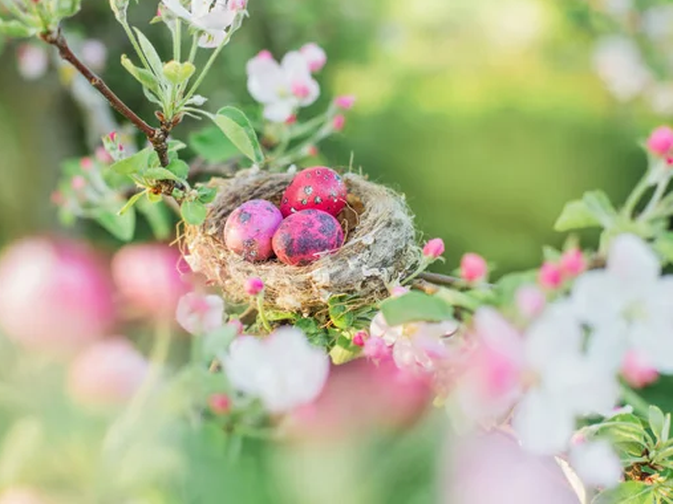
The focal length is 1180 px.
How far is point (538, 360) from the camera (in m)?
0.34
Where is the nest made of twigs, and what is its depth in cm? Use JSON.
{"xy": [324, 276], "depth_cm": 50.9}
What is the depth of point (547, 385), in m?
0.34
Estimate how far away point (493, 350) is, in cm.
34.5
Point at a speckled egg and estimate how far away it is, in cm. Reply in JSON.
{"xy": [307, 236], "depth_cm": 55.5}
